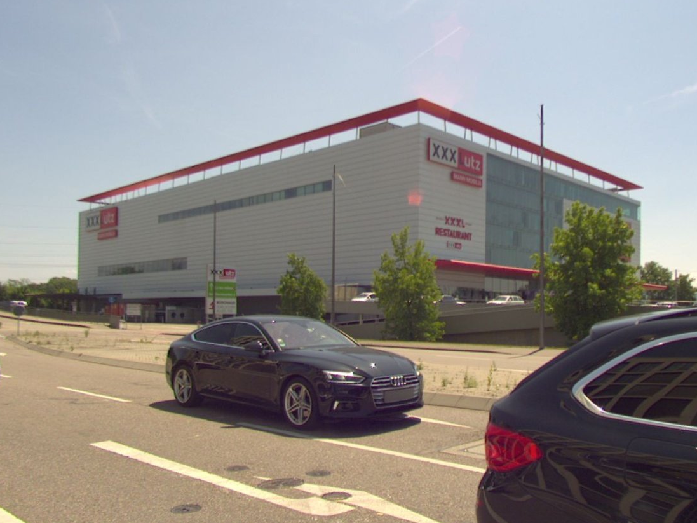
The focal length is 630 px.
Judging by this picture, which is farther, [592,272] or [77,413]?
[592,272]

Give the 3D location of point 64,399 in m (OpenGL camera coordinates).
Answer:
(-4.77, -2.27, -10.88)

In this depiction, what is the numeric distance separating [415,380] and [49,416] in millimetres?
5175

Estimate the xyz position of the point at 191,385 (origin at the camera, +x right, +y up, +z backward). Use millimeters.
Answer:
(-2314, -1791, -9489)

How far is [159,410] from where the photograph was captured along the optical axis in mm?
9493

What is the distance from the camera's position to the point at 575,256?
107 ft

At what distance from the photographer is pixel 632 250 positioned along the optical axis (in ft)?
105

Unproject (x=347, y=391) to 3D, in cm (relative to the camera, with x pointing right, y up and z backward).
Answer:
(0, -148, -741)

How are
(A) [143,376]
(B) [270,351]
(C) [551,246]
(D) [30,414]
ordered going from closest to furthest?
1. (B) [270,351]
2. (D) [30,414]
3. (A) [143,376]
4. (C) [551,246]

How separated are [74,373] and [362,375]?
11090 millimetres

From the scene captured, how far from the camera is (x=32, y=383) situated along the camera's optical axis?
13.6 m

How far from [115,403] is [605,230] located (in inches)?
1151

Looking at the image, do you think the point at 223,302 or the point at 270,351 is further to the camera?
the point at 223,302

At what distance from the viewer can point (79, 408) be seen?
32.4 feet

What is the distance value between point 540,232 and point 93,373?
2143 centimetres

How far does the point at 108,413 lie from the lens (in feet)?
30.6

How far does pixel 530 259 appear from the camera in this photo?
3570 cm

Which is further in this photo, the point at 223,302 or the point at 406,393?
the point at 223,302

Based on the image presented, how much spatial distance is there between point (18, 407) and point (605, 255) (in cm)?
2973

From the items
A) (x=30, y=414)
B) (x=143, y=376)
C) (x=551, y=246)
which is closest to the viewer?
(x=30, y=414)

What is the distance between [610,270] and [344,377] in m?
28.1

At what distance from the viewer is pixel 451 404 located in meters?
9.32

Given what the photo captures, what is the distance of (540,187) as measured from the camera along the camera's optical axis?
30.4 metres
